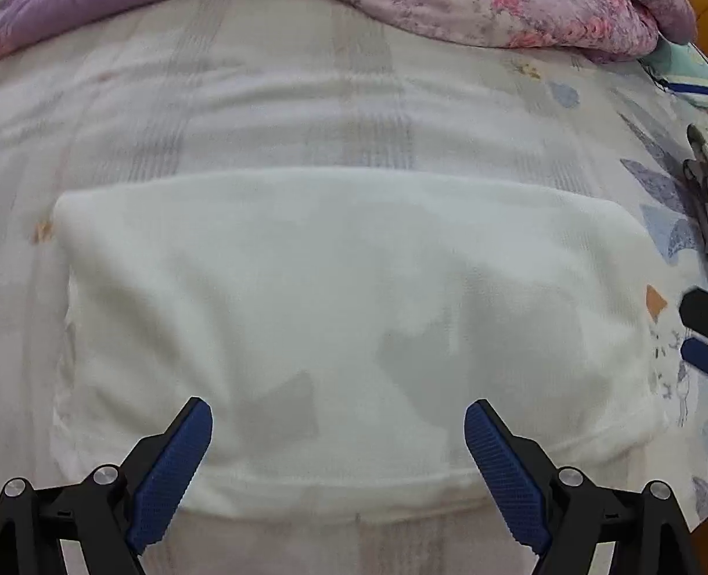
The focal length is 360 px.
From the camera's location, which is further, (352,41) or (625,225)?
(352,41)

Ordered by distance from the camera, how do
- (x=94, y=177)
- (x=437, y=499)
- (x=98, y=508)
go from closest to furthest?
(x=98, y=508) < (x=437, y=499) < (x=94, y=177)

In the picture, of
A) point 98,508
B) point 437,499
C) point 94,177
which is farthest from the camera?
point 94,177

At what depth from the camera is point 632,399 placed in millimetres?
267

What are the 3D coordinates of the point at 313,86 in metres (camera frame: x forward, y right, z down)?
(0.356, -0.043, -0.229)

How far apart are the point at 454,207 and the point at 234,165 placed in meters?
0.202

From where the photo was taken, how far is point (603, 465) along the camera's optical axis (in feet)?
0.856

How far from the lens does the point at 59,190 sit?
28.1cm

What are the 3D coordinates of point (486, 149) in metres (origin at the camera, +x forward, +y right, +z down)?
(0.353, 0.147, -0.154)

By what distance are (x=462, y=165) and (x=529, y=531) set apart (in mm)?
329

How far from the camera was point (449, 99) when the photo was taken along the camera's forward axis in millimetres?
376

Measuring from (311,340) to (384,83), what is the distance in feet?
1.014

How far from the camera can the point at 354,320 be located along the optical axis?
26.2 cm

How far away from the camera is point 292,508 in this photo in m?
0.217

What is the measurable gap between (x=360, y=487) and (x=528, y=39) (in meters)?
0.609

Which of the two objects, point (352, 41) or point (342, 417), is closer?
point (342, 417)

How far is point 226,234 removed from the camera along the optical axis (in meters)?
0.271

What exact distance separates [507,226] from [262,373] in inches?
9.73

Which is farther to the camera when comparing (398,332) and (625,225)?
(625,225)

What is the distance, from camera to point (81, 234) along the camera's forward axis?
10.06 inches

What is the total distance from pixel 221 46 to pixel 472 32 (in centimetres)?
35.0

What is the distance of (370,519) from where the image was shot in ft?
0.720

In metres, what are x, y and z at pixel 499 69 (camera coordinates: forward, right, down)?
(0.415, 0.215, -0.320)
